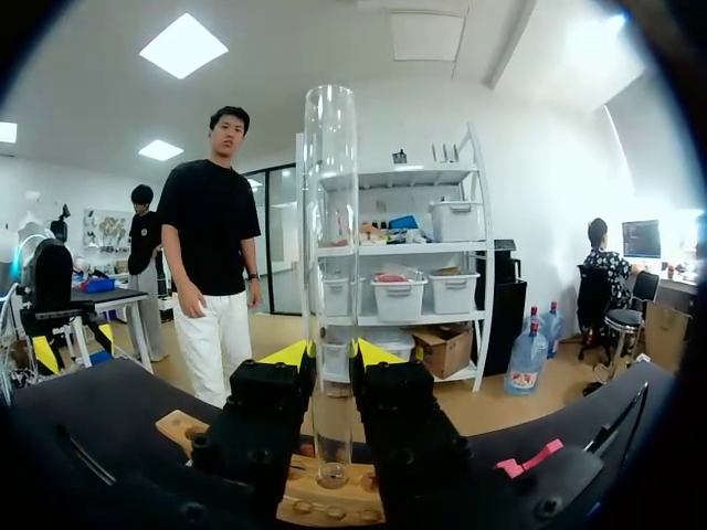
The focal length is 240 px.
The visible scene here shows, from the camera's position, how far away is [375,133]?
1.744 m

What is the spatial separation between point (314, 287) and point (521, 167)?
222.1 cm

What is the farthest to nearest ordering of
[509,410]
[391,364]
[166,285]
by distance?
1. [166,285]
2. [509,410]
3. [391,364]

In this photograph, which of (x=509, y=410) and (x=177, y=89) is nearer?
(x=509, y=410)

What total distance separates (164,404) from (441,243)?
4.390 ft

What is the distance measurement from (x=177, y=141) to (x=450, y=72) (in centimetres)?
365.6

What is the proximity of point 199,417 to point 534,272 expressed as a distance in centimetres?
223.6

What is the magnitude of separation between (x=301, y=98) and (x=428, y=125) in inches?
54.27

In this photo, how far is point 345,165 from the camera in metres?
0.096

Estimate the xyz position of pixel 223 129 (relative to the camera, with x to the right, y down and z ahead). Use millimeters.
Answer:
(-521, -577, 851)

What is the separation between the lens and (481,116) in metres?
1.498

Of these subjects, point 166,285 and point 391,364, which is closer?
point 391,364

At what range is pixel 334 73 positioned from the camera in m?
1.654

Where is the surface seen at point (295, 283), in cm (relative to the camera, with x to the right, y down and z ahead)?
(-64.7, 39.5, 344.5)

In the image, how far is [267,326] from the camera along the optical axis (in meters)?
2.919

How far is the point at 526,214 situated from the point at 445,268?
0.950 metres

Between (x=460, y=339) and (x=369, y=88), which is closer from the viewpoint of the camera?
(x=460, y=339)

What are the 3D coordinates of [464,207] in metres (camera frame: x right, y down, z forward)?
(0.713, -0.283, 1.167)

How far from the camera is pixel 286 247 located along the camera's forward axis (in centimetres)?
342.8

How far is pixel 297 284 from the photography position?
343.5 centimetres

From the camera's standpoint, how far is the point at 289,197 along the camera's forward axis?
335.7 centimetres

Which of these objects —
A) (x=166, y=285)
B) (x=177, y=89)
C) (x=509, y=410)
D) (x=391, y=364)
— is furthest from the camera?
(x=166, y=285)

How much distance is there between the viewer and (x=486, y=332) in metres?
1.172
